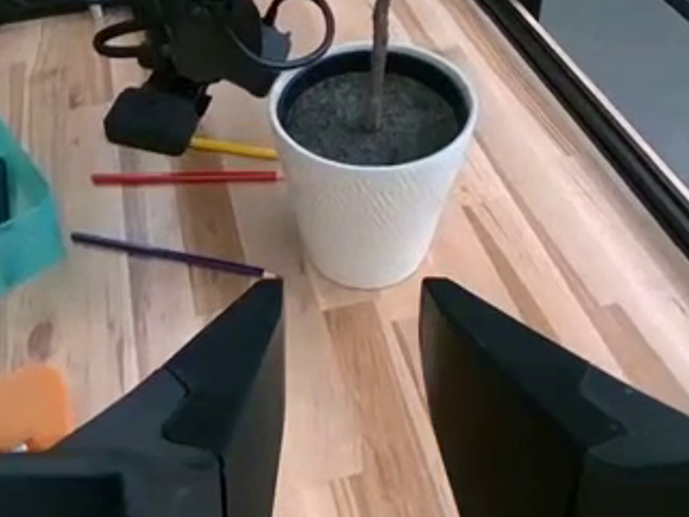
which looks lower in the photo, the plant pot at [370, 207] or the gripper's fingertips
the gripper's fingertips
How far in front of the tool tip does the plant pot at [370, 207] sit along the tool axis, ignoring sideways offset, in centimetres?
~30.0 centimetres
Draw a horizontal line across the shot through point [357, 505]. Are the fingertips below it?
no
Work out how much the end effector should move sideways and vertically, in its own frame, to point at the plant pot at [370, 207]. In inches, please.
right: 1.4 inches and down: 4.1 inches
